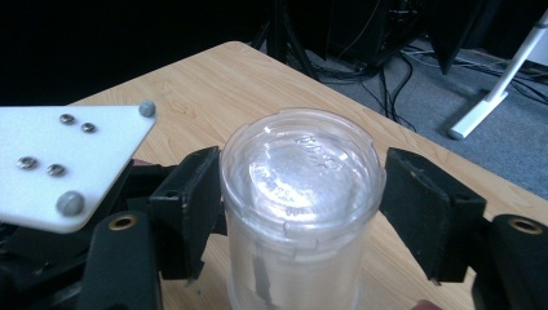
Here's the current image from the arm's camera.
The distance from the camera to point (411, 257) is 25.9 cm.
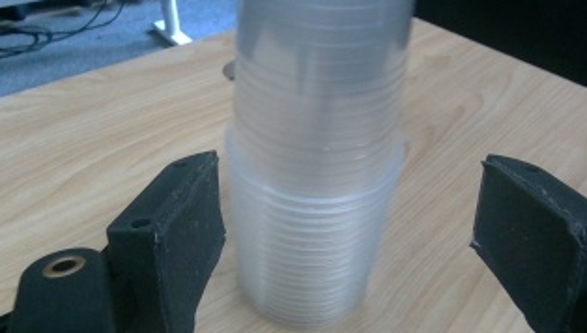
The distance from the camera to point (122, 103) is 34.1 cm.
